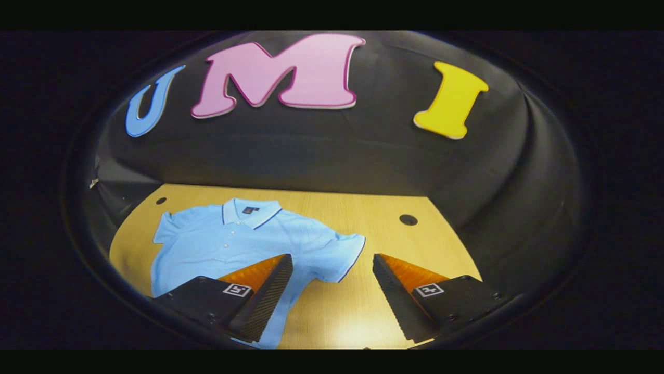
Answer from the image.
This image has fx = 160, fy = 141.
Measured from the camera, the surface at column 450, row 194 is 46 centimetres away.
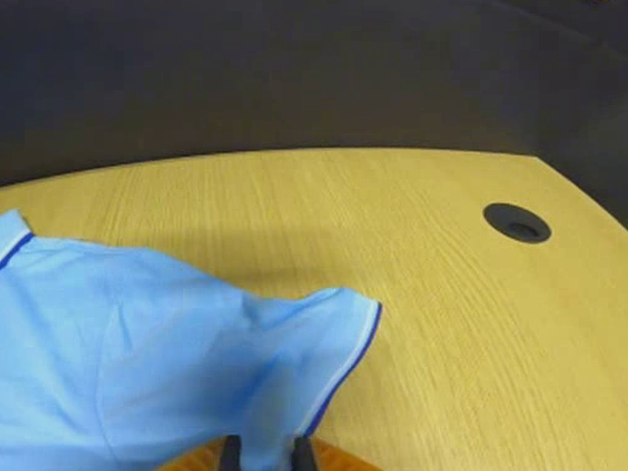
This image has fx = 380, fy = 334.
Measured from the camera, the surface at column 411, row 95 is 32 centimetres away.
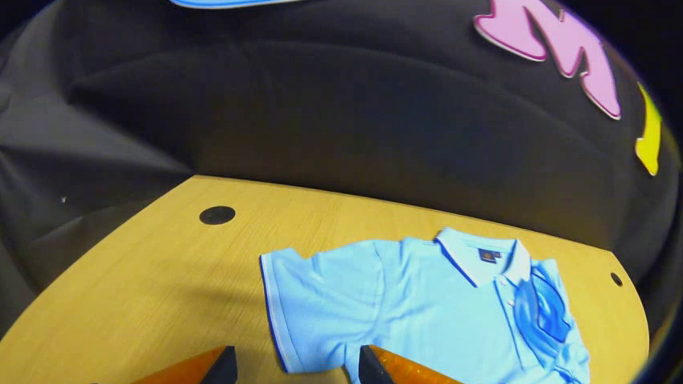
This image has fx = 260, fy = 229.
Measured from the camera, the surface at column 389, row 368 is 10 centimetres away.
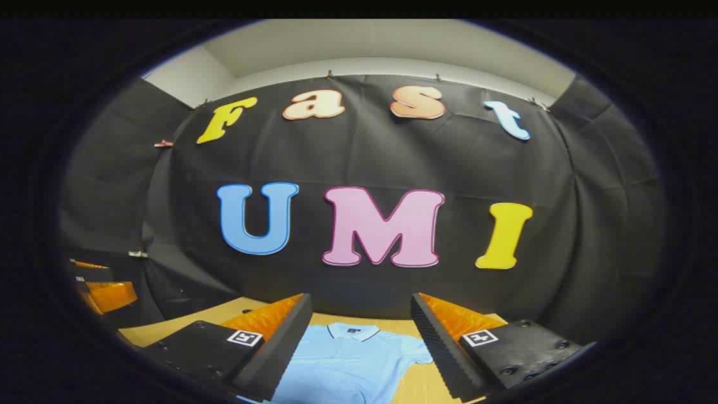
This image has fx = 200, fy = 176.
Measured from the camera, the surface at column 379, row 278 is 59 centimetres away.
